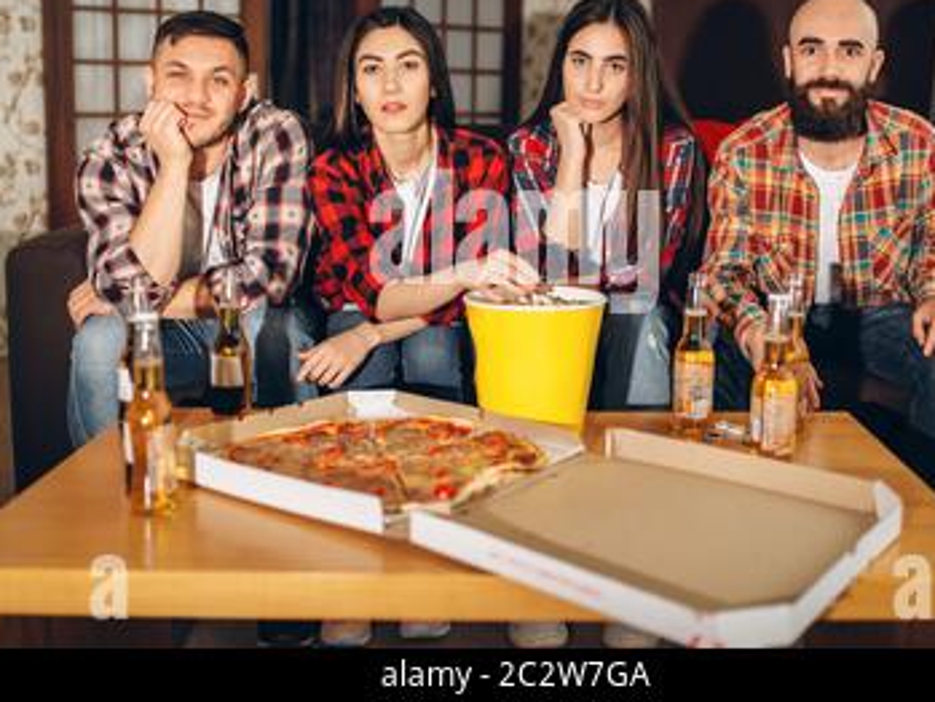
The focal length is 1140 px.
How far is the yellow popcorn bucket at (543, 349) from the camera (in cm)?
143.4
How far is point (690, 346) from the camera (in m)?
1.418
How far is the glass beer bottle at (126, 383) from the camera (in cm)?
119.2
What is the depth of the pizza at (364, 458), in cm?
123.3
